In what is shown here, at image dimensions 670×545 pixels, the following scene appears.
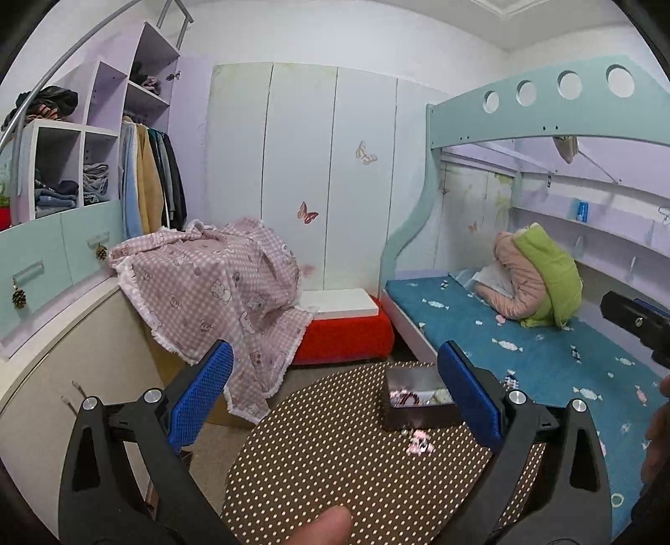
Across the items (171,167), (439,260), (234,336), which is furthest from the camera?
(439,260)

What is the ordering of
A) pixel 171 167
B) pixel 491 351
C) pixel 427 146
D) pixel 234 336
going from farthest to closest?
pixel 427 146 → pixel 171 167 → pixel 491 351 → pixel 234 336

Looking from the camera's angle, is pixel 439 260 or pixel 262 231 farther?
pixel 439 260

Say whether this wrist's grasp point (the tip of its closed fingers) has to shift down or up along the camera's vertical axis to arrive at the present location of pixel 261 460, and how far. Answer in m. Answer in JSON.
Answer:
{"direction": "down", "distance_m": 0.239}

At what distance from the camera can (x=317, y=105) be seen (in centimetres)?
130.0

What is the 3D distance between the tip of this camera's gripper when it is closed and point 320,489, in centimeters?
28.1

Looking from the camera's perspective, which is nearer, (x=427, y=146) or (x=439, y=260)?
(x=427, y=146)

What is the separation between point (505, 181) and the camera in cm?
165.7

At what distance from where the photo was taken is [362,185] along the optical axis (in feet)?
4.960

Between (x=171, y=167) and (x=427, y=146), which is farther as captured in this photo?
(x=427, y=146)

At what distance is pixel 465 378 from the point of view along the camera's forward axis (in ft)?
0.267

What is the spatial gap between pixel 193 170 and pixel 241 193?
32.8cm

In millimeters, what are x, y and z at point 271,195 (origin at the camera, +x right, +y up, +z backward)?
(-373, 434, -1435)

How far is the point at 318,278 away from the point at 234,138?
3.364 ft

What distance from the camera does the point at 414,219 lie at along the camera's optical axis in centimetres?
162.2

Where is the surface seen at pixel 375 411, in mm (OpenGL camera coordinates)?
(71, -244, -394)

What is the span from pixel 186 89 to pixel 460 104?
5.093 ft

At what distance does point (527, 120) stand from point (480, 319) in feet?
3.380

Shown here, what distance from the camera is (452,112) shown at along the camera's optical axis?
45.37 inches

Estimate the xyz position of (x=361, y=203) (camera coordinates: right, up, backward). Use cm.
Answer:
(16.3, 40.9, -155.0)

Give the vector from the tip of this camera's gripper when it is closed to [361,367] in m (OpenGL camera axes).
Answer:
(0.056, -0.169, -0.378)

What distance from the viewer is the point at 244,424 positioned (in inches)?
39.29

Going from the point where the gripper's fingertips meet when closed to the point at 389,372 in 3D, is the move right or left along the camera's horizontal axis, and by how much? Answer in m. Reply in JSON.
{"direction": "right", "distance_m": 0.094}

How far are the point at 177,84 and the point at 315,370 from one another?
1.926 m

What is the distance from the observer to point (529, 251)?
1.157 meters

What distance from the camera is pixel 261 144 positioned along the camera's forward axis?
132.4cm

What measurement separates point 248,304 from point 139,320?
1.553 ft
